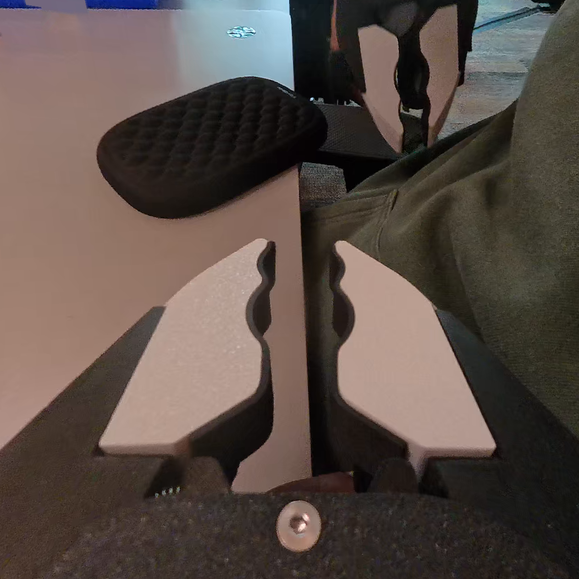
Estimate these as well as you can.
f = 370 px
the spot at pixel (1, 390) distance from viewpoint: 0.198 m
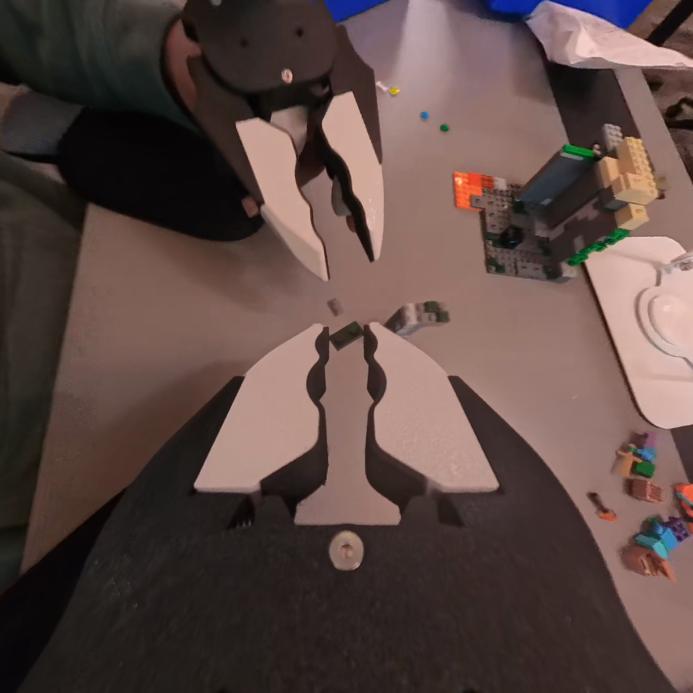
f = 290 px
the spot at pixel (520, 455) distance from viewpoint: 0.070 m
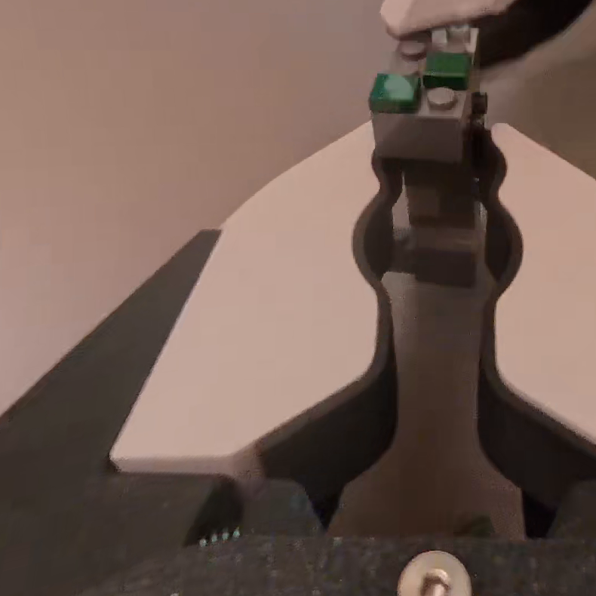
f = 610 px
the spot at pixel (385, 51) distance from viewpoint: 0.203 m
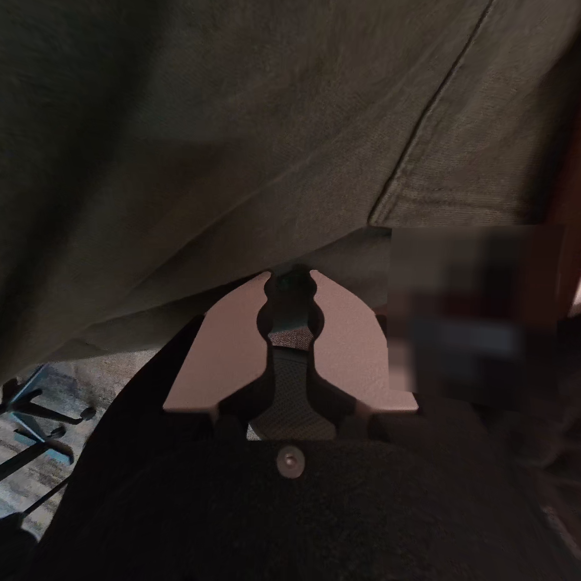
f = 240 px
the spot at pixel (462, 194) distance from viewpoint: 0.109 m
